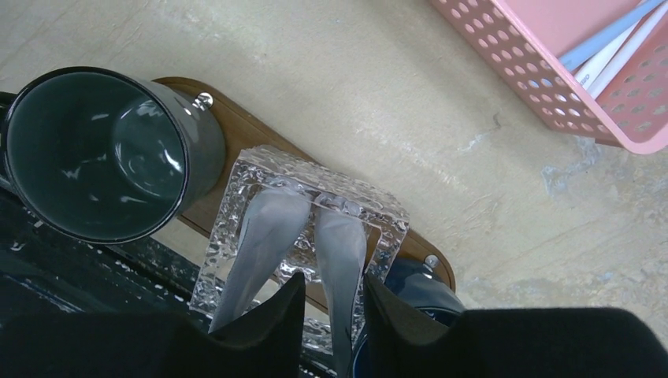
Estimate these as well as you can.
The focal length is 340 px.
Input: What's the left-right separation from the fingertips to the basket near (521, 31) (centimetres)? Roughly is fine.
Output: Should be 11 centimetres to the right.
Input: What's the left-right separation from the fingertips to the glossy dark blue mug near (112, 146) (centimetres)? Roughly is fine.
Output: Should be 16 centimetres to the left.
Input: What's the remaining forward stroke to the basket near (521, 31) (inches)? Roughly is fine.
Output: 5 inches.
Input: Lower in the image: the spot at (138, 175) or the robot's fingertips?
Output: In the image, the robot's fingertips appear lower than the spot at (138, 175).
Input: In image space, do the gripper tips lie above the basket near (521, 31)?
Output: No.
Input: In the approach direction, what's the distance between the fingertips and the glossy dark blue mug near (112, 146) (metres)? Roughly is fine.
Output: Still 0.12 metres.
